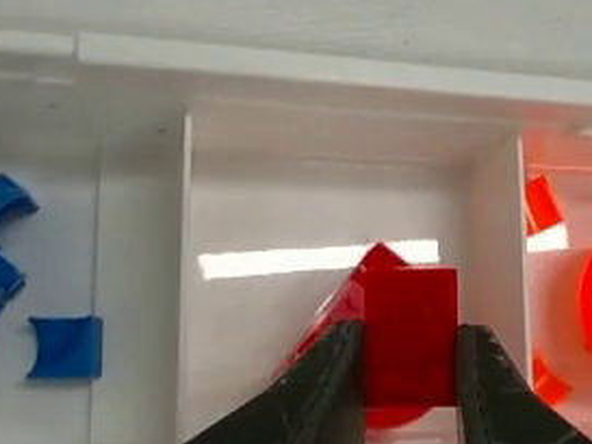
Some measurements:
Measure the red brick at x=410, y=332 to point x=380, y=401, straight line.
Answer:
1.3 centimeters
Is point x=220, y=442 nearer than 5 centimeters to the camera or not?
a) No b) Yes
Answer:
a
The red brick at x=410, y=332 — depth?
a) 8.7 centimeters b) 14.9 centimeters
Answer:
b
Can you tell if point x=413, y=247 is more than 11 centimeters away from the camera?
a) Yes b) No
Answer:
a
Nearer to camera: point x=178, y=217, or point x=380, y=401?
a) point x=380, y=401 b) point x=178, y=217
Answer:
a
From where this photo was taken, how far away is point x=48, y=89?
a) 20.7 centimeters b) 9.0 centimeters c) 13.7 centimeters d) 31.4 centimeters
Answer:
a
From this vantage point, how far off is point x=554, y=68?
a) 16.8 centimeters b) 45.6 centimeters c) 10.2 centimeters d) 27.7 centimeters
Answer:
d
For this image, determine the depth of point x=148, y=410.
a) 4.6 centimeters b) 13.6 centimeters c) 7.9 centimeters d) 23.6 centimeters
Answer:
d
